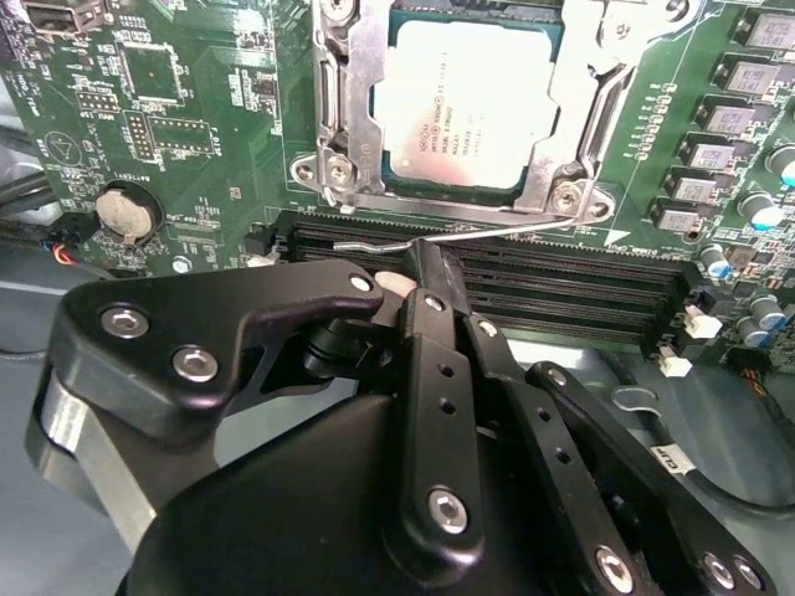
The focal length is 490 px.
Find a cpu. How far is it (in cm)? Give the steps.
Pixel: (466, 118)
Endpoints: (375, 95), (554, 112)
Apparent span = √((554 - 375)² + (112 - 95)²) = 180 px
Actual span ≈ 4.9 cm
Depth = focal length · actual span / apparent span = 490 · 4.9 / 180 = 13.3 cm
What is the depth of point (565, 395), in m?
0.112
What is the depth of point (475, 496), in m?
0.067
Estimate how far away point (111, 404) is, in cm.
6.7
